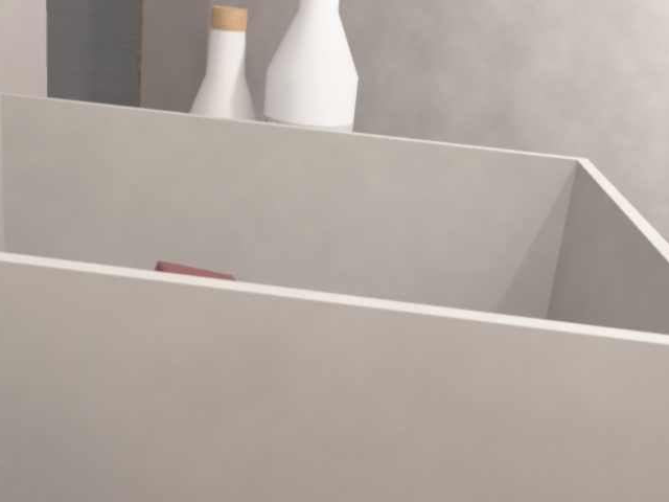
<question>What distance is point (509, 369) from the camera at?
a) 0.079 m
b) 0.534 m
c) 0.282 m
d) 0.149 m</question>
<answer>c</answer>
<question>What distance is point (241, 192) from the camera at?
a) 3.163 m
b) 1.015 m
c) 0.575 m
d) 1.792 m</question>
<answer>c</answer>
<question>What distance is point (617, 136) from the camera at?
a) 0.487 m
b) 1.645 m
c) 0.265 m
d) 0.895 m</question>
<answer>d</answer>
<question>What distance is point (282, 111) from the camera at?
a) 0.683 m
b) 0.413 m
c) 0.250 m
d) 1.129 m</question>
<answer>a</answer>
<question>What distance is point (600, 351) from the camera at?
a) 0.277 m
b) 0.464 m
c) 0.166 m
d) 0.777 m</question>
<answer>a</answer>
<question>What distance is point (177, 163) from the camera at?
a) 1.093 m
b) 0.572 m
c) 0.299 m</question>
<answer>b</answer>
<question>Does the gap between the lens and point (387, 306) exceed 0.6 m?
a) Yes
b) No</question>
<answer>b</answer>
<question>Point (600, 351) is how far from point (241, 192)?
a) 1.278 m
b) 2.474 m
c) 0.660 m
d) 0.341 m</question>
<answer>d</answer>
